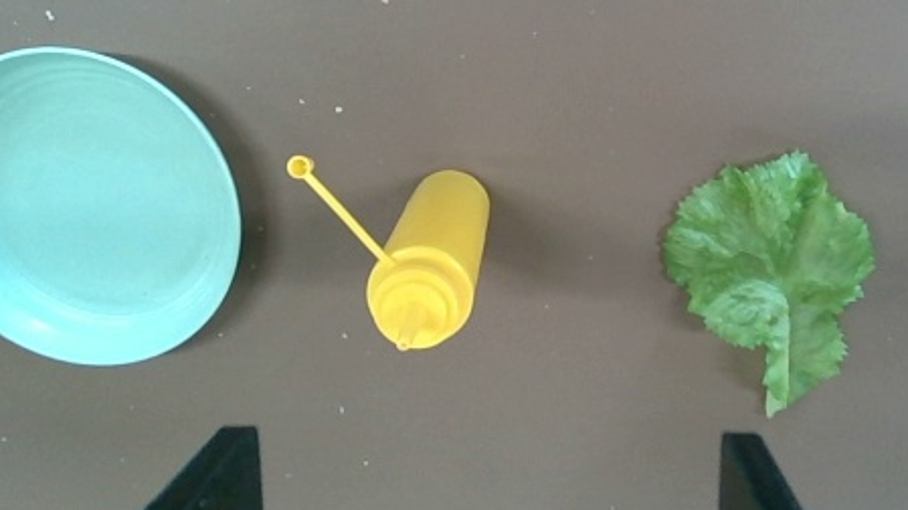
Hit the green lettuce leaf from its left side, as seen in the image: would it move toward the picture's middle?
no
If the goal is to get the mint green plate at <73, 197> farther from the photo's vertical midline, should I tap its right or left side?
right
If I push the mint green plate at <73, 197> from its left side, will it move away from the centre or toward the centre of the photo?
toward the centre
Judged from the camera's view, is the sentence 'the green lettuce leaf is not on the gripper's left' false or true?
true
